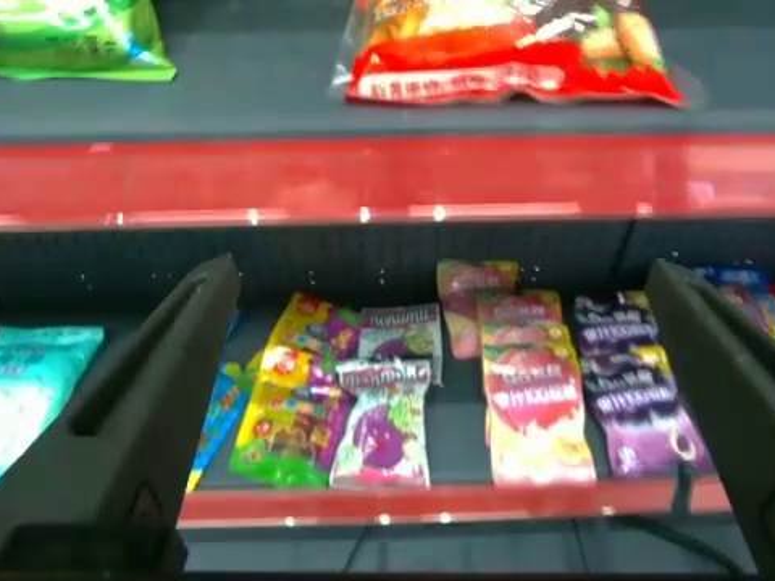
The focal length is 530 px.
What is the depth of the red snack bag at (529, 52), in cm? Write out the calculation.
Physical size ~ 16.2 cm
Endpoints: (351, 52), (659, 52)
Size in pixels = 659 - 351 = 308 px
Distance from the camera = focal length * physical size / size in pixels = 530 * 16.2 / 308 = 27.9 cm
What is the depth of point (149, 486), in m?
0.083
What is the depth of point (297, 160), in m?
0.263
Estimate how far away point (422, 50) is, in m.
0.277
